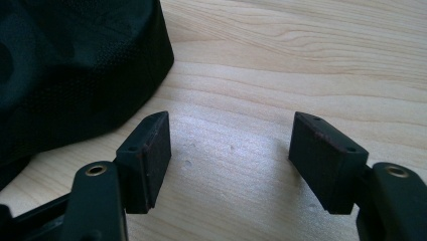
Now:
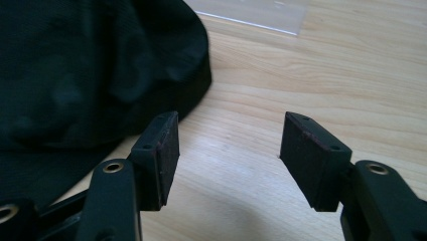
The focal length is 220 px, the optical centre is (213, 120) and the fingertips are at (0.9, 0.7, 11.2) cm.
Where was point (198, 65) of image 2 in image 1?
[137, 38]
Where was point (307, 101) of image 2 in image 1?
[310, 87]
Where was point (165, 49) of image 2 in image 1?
[80, 10]
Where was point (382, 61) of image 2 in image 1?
[412, 24]
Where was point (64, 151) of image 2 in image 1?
out of view
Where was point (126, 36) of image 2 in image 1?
out of view
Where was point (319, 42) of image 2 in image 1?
[325, 0]
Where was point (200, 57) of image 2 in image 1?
[141, 25]
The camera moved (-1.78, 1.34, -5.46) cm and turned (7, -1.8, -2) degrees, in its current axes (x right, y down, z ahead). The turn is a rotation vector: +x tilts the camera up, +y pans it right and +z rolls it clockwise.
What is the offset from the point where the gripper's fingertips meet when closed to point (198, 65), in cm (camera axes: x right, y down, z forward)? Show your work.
Match in image 1: (137, 38)
Lens distortion: small
Corrected for the turn = (137, 38) rotated by (-7, 1.8, 2) degrees = (150, 66)
Disparity in x = 150 - 198 = -48 px
Pixels from centre = 150 - 213 = -63 px
Depth = (focal length · move right - pixels from centre · move ahead) / disparity = (220 · (-1.78) - (-63) · (-5.46)) / (-48) = (-391.6 - 343.98) / (-48) = -735.58 / (-48) = 15.3 cm
Right of the camera = (x - centre x) · depth / focal length = (198 - 213) · 15.3 / 220 = -1.0 cm
Down from the camera = (y - centre y) · depth / focal length = (65 - 120) · 15.3 / 220 = -3.8 cm
Offset = (right, down, depth) - fingertips = (-1.0, -3.8, 15.3) - (0.9, 0.7, 11.2) = (-1.9, -4.5, 4.1) cm
Between the fingers? no
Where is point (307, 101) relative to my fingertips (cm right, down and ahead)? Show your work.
Match in image 1: (310, 87)
Lens distortion: small
Corrected for the turn = (310, 87) rotated by (-7, 1.8, 2) degrees = (318, 117)
Disparity in y = 117 - 101 = 16 px
Pixels from centre = 117 - 120 = -3 px
Depth = (focal length · move down - pixels from centre · move ahead) / disparity = (220 · 1.34 - (-3) · (-5.46)) / 16 = (294.8 - 16.38) / 16 = 278.42 / 16 = 17.4 cm
Right of the camera = (x - centre x) · depth / focal length = (307 - 213) · 17.4 / 220 = 7.4 cm
Down from the camera = (y - centre y) · depth / focal length = (101 - 120) · 17.4 / 220 = -1.5 cm
Offset = (right, down, depth) - fingertips = (7.4, -1.5, 17.4) - (0.9, 0.7, 11.2) = (6.5, -2.2, 6.2) cm
Between the fingers? no
